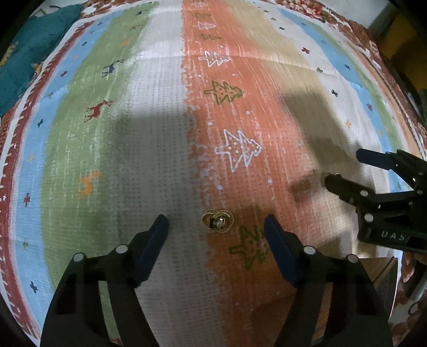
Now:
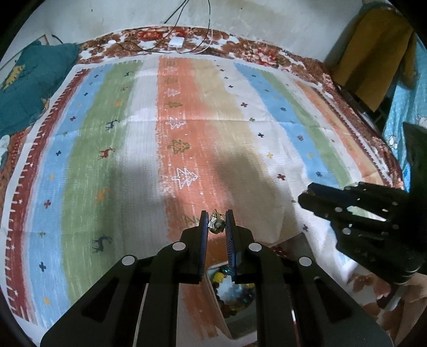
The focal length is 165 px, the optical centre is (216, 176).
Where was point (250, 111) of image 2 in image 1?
[314, 60]
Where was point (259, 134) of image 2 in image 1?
[332, 91]
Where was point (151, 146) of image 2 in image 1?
[173, 92]
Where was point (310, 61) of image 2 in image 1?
[355, 24]
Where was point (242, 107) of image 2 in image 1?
[304, 52]
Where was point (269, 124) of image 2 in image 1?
[339, 81]
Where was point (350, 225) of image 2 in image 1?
on the gripper
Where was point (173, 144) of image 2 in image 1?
[214, 88]
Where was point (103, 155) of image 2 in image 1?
[93, 114]
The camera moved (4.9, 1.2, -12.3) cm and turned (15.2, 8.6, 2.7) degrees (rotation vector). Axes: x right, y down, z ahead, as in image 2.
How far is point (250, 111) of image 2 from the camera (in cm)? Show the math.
In image 1: (314, 60)
Lens distortion: too large to triangulate
Depth ≈ 41.3 cm
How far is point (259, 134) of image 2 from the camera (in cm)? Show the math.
In image 1: (332, 91)
Lens distortion: too large to triangulate
Depth ≈ 37.2 cm
